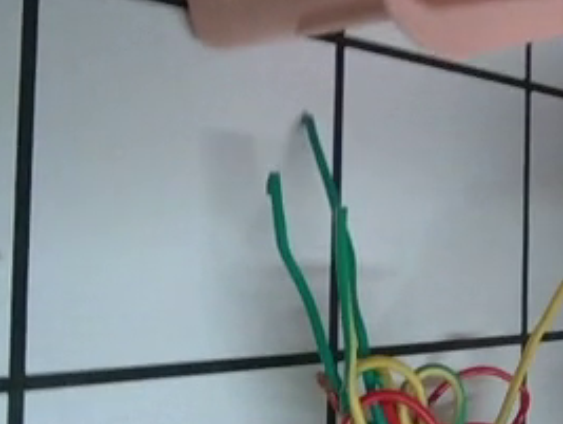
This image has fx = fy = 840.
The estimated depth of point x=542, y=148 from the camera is 332 millimeters.
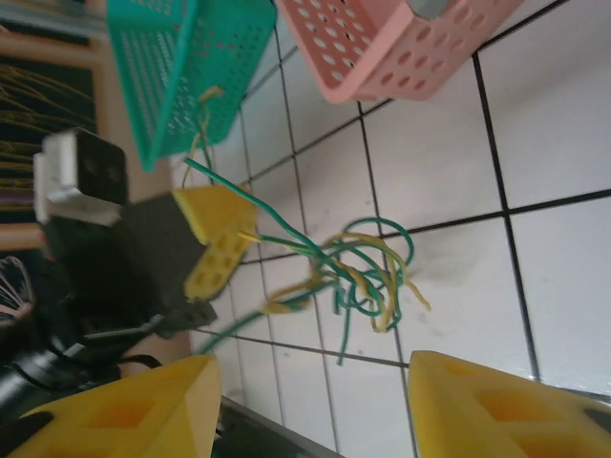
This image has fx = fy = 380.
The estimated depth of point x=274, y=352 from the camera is 448 millimeters.
